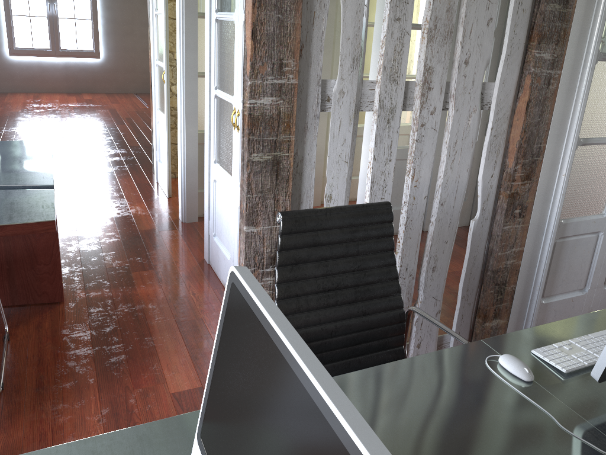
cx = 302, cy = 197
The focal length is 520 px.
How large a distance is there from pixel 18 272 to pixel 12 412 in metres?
0.92

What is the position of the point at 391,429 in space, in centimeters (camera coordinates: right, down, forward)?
(20, 52, 118)

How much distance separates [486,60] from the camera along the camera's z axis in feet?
7.17

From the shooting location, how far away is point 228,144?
9.85 feet

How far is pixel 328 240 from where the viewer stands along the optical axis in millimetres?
1703

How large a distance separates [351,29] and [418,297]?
128cm

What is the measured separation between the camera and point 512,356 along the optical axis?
1433 millimetres

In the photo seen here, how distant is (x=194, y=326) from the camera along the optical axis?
2836 millimetres

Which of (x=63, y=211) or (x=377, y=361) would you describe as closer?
(x=377, y=361)

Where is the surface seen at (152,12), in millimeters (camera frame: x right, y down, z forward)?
(-1357, -1674, 4720)

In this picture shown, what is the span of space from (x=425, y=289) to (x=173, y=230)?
228cm

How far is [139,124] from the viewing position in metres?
7.90

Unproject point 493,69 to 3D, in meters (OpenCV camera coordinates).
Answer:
(1.51, -1.02, 4.16)

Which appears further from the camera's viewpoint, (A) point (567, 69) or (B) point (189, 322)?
(B) point (189, 322)

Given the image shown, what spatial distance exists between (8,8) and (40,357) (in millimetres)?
9055

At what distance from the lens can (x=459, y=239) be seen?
14.0 ft

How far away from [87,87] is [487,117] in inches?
341

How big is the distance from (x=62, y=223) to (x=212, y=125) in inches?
66.4

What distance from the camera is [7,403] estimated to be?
7.21ft

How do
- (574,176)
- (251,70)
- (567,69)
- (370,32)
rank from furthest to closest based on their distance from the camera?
(370,32) > (574,176) > (567,69) > (251,70)

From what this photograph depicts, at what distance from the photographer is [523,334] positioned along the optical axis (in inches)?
62.5

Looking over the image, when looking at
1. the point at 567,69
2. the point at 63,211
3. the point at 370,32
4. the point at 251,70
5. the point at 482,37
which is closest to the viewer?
the point at 251,70
